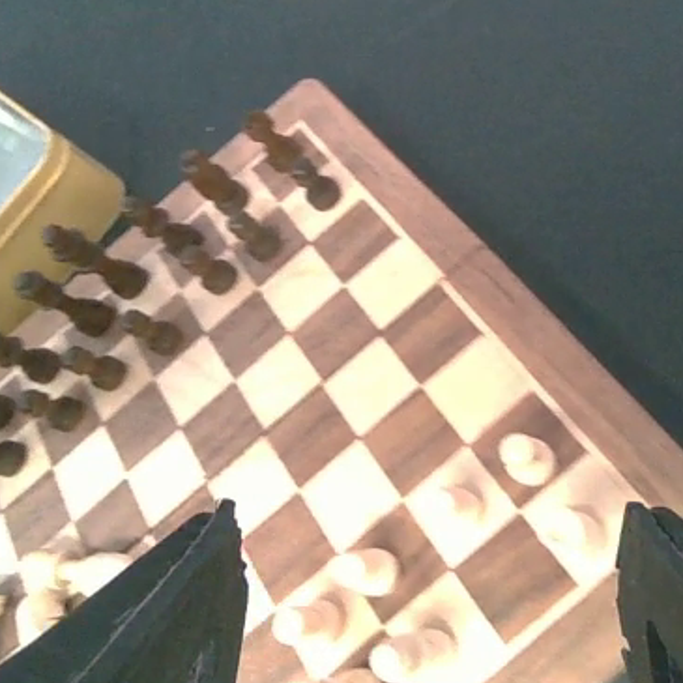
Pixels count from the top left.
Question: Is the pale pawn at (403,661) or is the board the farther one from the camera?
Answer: The board.

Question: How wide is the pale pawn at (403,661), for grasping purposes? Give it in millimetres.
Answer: Roughly 14 mm.

